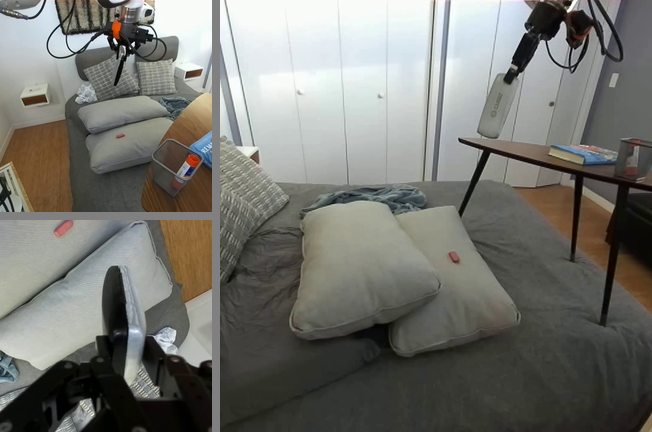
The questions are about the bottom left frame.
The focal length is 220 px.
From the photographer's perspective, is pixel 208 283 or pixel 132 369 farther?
pixel 208 283

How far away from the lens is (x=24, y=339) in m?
0.77

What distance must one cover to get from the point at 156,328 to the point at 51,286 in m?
0.73

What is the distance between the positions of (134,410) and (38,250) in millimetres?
629

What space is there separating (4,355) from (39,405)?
1095 millimetres

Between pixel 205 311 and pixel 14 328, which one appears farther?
pixel 205 311

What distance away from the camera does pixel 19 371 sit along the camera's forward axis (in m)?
1.17

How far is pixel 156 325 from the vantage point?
1241 millimetres

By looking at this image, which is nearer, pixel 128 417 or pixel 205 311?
pixel 128 417

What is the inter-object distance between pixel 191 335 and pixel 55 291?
3.707 feet

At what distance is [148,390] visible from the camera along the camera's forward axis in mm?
1135

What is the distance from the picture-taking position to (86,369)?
12.4 centimetres

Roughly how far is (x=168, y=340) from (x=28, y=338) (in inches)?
30.90

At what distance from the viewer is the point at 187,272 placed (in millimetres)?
1753

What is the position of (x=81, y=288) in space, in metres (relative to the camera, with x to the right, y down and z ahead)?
(-0.077, -0.116, 0.670)

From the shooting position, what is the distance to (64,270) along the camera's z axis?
71.3 centimetres

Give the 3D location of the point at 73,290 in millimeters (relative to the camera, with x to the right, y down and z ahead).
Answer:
(-105, -112, 679)

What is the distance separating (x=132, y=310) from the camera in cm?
15.0

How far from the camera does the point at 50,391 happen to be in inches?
3.78

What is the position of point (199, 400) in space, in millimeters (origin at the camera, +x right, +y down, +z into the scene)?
(37, 30, 90)

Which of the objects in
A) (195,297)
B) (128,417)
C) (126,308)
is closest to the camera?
(128,417)

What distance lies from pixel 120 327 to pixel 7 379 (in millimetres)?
1197

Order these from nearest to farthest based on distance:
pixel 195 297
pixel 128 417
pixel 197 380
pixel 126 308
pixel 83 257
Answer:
pixel 128 417
pixel 197 380
pixel 126 308
pixel 83 257
pixel 195 297
